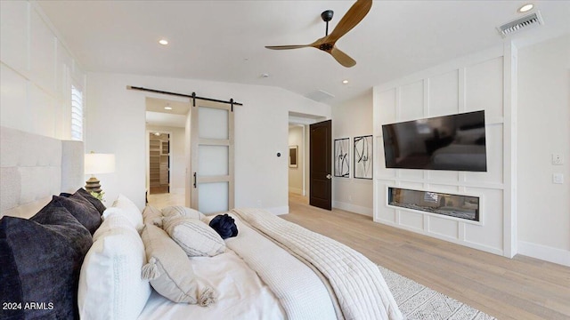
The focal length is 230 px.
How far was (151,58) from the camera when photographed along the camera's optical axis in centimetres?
349

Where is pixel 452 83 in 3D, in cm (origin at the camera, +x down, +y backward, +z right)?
(-119, -359, 258)

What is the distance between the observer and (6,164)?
1.40 m

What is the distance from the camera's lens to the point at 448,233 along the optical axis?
361cm

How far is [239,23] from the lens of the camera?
8.84 ft

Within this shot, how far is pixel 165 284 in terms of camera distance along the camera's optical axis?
1092mm

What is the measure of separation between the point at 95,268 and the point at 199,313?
0.46 m

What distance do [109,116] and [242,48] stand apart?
2602mm

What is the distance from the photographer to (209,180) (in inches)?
180

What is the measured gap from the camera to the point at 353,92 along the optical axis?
521 centimetres

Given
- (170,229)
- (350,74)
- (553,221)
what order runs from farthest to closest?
(350,74) > (553,221) > (170,229)

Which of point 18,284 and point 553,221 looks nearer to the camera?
point 18,284

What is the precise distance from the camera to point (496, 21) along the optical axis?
262 cm

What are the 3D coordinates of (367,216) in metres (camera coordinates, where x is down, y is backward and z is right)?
(1.25, -5.16, 1.82)

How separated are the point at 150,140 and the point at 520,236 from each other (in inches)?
428

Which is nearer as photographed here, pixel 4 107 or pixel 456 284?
pixel 4 107

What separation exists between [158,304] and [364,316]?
1057mm

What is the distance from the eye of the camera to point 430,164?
12.3 ft

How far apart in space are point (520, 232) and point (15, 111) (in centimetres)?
556

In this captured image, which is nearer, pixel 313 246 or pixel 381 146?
pixel 313 246

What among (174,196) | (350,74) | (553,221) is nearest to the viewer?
(553,221)

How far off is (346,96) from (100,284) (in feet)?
17.9

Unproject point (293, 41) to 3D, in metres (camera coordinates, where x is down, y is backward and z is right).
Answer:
(-1.59, -3.11, 0.11)
